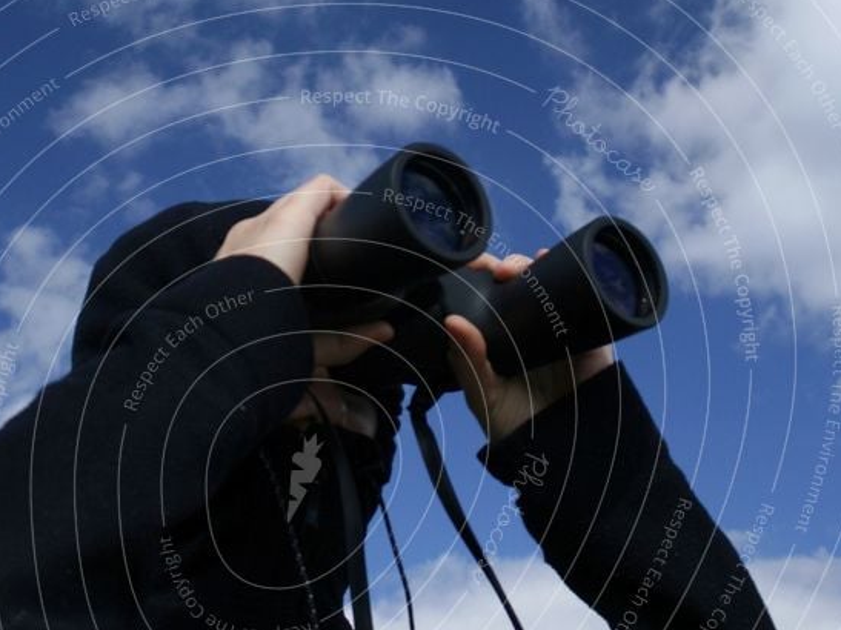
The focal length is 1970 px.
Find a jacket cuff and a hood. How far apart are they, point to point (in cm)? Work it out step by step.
Jacket cuff: at (580, 461), depth ≈ 105.1 cm
Hood: at (286, 443), depth ≈ 97.3 cm
Offset across the image ≈ 15.6 cm
Depth offset = 105.1 - 97.3 = 7.8 cm
Straight-line distance = √(offset across the image² + depth offset²) = √(15.6² + 7.8²) = 17.4 cm
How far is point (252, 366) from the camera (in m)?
0.873
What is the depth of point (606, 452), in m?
1.054
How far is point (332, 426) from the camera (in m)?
0.977
